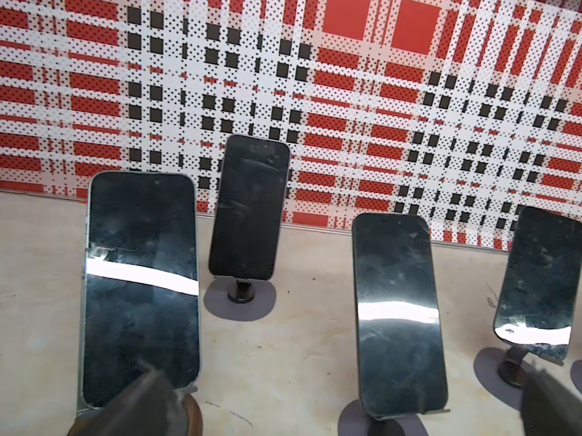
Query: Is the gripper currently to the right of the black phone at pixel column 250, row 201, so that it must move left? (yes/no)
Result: yes
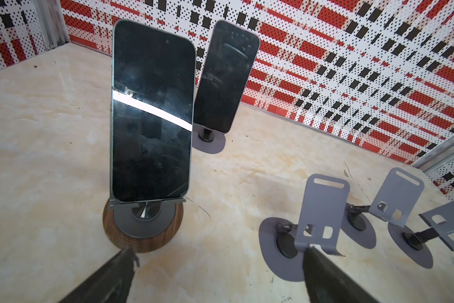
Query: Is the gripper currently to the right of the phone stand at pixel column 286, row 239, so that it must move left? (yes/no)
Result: no
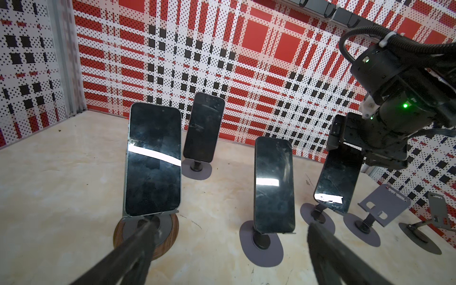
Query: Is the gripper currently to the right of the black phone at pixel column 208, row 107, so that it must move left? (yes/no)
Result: yes
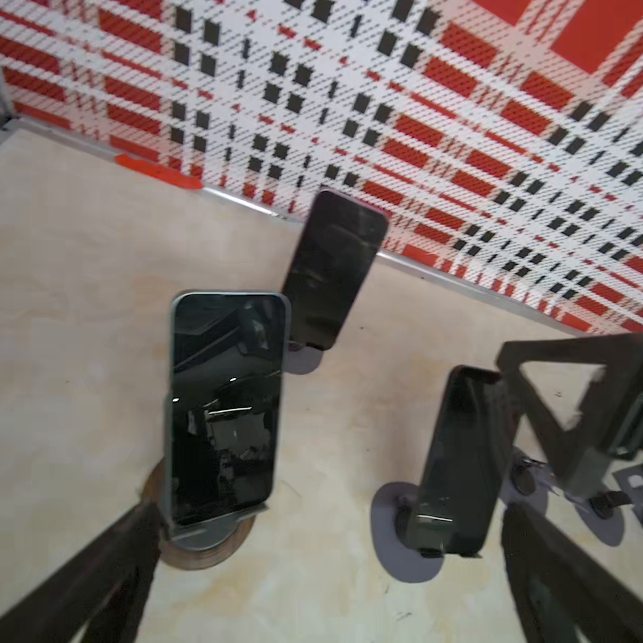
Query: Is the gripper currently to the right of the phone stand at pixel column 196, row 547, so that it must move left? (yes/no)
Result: yes
